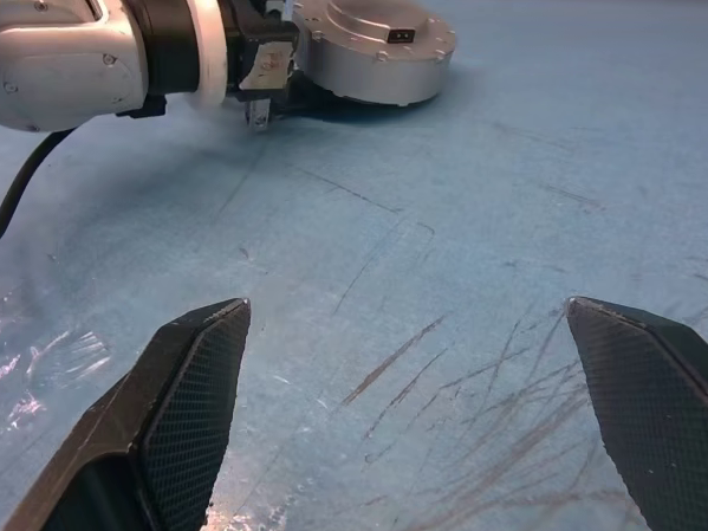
Depth-wise, point x=145, y=112 exceeds point x=292, y=302 by 0.037 m.
Measured from the camera, the closer of the lid near x=377, y=26 and point x=520, y=257 is point x=520, y=257.
Comparing point x=24, y=318 and point x=253, y=375, the more distant object is point x=24, y=318.
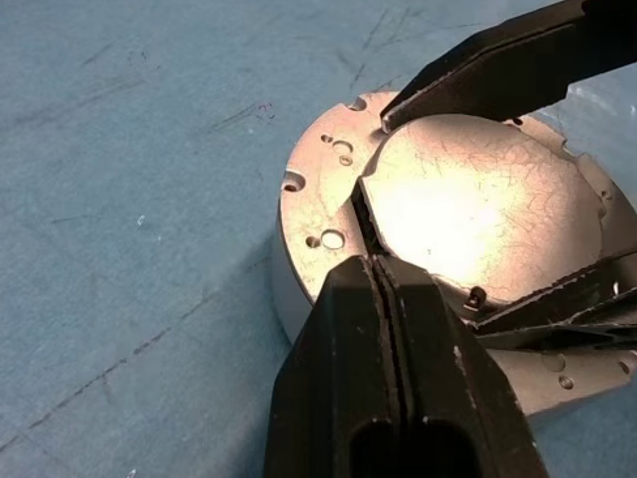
Measured from the camera, the closer of point x=454, y=421 and point x=598, y=476 is point x=454, y=421.
Comparing point x=501, y=358 and point x=410, y=33, the more distant object is point x=410, y=33.
